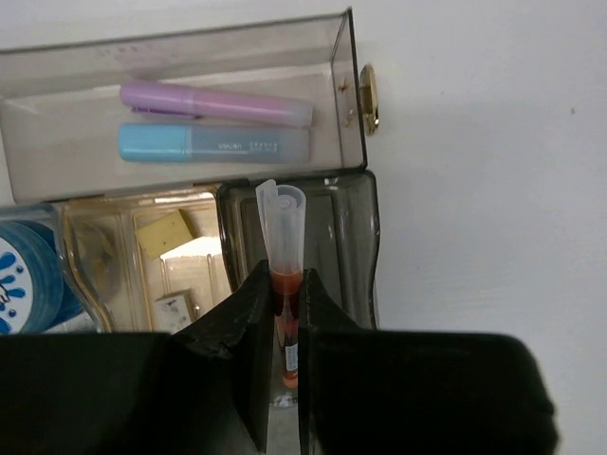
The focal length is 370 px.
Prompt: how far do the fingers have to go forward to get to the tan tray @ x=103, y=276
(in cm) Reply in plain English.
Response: The forward distance from the fingertips along the tool axis to the tan tray @ x=103, y=276 is 4.0 cm.

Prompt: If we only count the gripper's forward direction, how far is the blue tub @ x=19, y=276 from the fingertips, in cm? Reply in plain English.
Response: To be level with the blue tub @ x=19, y=276, the gripper must still advance 1.1 cm.

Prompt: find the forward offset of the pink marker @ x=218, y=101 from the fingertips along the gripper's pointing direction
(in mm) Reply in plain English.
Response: The approach depth from the fingertips to the pink marker @ x=218, y=101 is about 120 mm.

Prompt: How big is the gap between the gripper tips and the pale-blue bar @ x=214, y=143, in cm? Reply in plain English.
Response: Measured from the fingertips, the pale-blue bar @ x=214, y=143 is 11.7 cm away.

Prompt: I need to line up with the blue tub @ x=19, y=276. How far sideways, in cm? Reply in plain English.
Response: The left/right gap between the gripper fingers and the blue tub @ x=19, y=276 measures 12.9 cm left.

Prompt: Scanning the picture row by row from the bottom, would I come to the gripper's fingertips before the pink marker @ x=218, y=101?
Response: Yes.

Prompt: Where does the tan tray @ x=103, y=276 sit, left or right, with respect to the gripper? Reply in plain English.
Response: The lateral correction needed for the tan tray @ x=103, y=276 is to the left.

